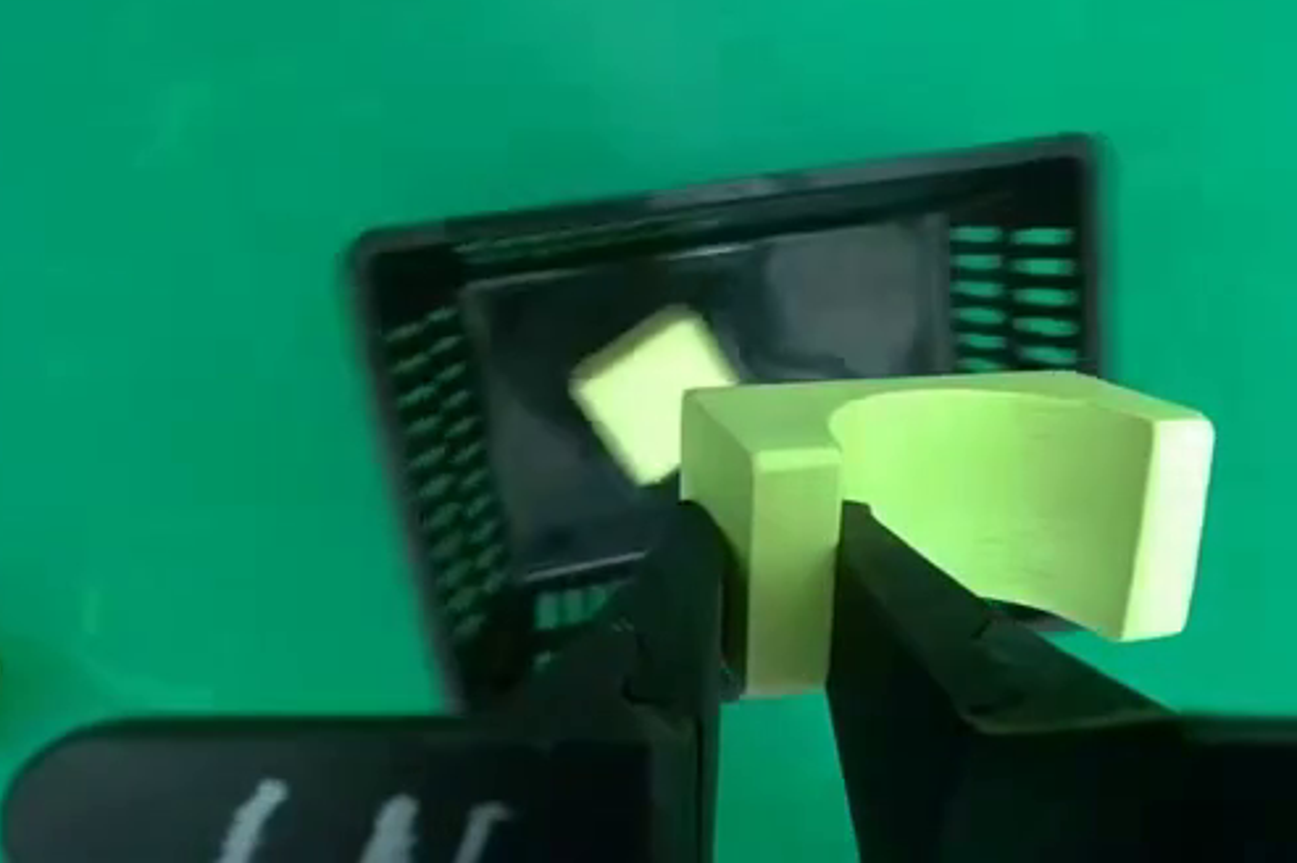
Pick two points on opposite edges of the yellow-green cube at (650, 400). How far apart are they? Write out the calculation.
Physical size ≈ 3.2 cm
Endpoints: (599, 436), (720, 353)
Size in the image = √((720 − 599)² + (436 − 353)²) = 147 px
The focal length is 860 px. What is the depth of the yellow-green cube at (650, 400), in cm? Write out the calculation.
Distance from the camera = focal length × physical size / size in the image = 860 × 3.2 / 147 = 18.7 cm
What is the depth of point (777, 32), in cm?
20.7
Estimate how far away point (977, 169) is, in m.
0.164
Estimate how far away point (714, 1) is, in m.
0.203
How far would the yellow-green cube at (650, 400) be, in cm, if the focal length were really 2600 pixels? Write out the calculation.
Distance from the camera = focal length × physical size / size in the image = 2600 × 3.2 / 147 = 56.6 cm
